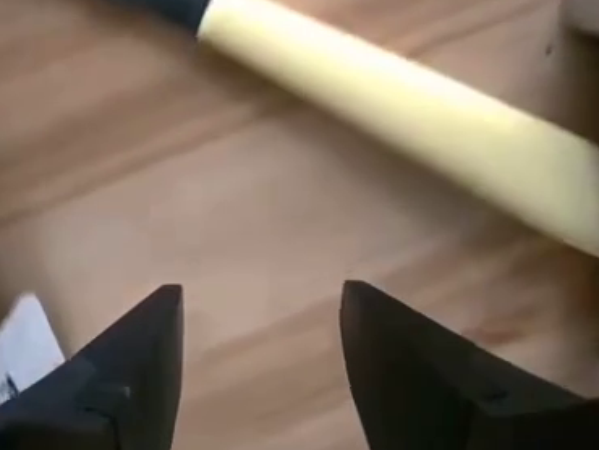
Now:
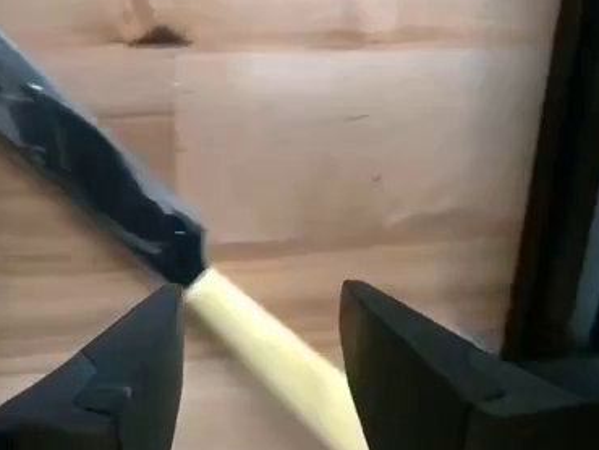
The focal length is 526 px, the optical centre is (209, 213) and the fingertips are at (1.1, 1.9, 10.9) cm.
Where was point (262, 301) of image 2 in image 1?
[317, 13]
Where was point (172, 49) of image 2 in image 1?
out of view
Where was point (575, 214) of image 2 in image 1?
out of view
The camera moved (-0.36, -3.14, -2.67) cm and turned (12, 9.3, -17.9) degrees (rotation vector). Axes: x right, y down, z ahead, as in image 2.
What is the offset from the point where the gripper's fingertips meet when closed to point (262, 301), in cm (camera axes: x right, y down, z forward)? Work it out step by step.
Match in image 1: (317, 13)
Lens distortion: small
With the camera's turn undone = (317, 13) rotated by (-12, -9.3, 17.9) degrees = (264, 160)
Shift in y = 160 - 301 = -141 px
Pixels from centre = 160 - 213 = -53 px
Depth = (focal length * move down - pixels from centre * move ahead) / shift = (526 * (-3.14) - (-53) * (-2.67)) / (-141) = (-1651.64 - 141.51) / (-141) = -1793.15 / (-141) = 12.7 cm
Right of the camera = (x - centre x) * depth / focal length = (262 - 209) * 12.7 / 526 = 1.3 cm
Down from the camera = (y - centre y) * depth / focal length = (301 - 213) * 12.7 / 526 = 2.1 cm
From the fingertips = (right, down, depth) - fingertips = (1.3, 2.1, 12.7) - (1.1, 1.9, 10.9) = (0.2, 0.2, 1.8) cm
Between the fingers? no
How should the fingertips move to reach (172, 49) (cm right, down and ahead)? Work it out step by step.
Match in image 1: out of view, so can't triangulate
Estimated depth: about 10.7 cm
Right of the camera = (x - centre x) * depth / focal length = (172 - 209) * 10.7 / 526 = -0.8 cm
Down from the camera = (y - centre y) * depth / focal length = (49 - 213) * 10.7 / 526 = -3.3 cm
From the fingertips = (right, down, depth) - fingertips = (-0.8, -3.3, 10.7) - (1.1, 1.9, 10.9) = (-1.9, -5.2, -0.2) cm
Between the fingers? no
